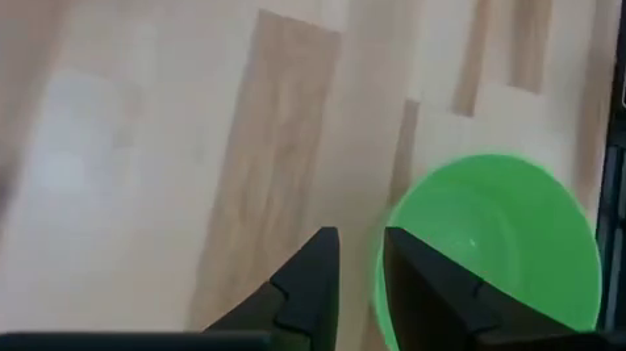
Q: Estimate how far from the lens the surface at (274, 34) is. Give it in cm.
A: 23.4
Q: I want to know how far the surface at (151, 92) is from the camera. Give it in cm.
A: 21.8
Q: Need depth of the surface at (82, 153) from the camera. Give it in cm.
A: 20.8
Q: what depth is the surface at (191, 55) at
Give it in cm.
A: 22.3
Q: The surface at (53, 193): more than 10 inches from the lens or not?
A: No
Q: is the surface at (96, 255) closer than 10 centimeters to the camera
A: No
